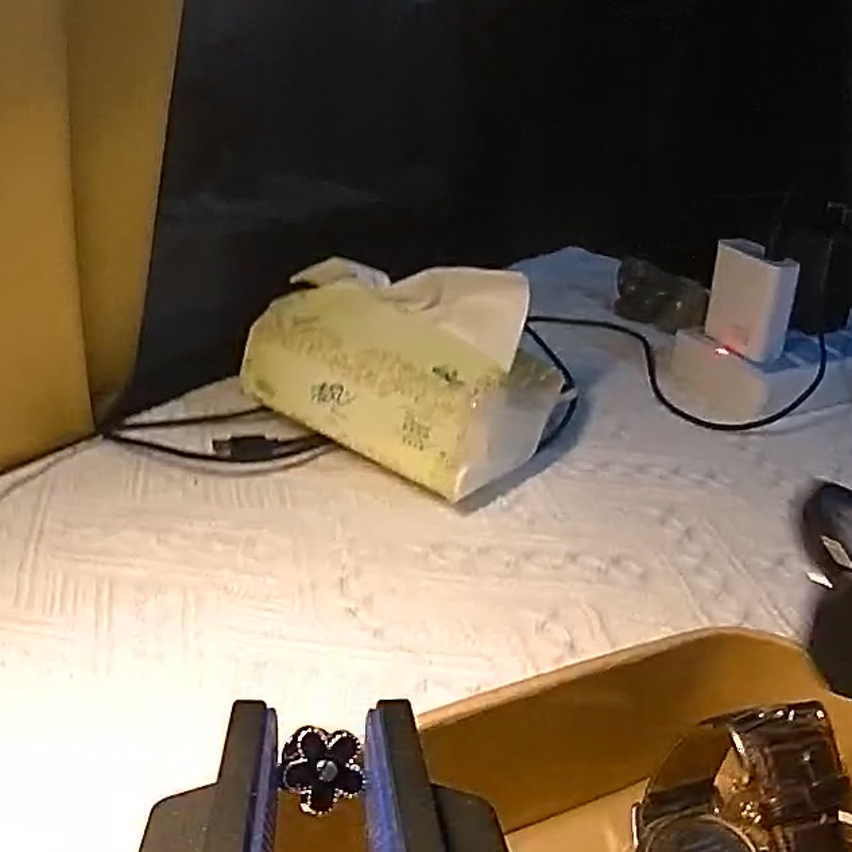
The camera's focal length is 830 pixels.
hey, in this photo is the tan tray at (564, 752) on the left or right side of the tissue pack? -> right
Compared with the tan tray at (564, 752), which side is the small black flower-shaped jewel on in the image, left or right? -> left
Along the camera's depth axis, is the small black flower-shaped jewel closer or farther than the tan tray at (564, 752)? -> closer
Is the tissue pack wider than what fits between fingers that open to 200 mm? (Y/N) -> N
With respect to the tissue pack, where is the tan tray at (564, 752) in depth from the camera: farther or closer? -> closer
in the photo, does the tan tray at (564, 752) have to go down or up to get to the tissue pack? -> up
